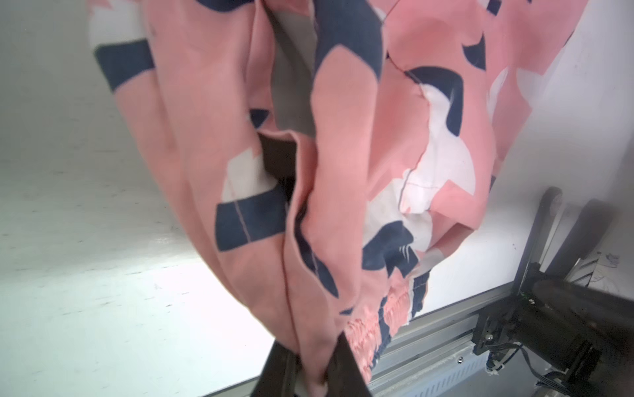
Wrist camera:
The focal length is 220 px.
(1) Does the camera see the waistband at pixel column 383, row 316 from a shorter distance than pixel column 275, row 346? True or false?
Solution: False
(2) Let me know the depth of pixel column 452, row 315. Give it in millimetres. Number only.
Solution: 270
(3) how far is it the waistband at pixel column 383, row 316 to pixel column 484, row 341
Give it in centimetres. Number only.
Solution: 28.5
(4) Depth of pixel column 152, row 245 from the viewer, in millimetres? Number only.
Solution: 119
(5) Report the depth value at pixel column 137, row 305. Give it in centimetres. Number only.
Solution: 12.3
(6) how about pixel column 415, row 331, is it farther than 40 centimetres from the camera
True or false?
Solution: False
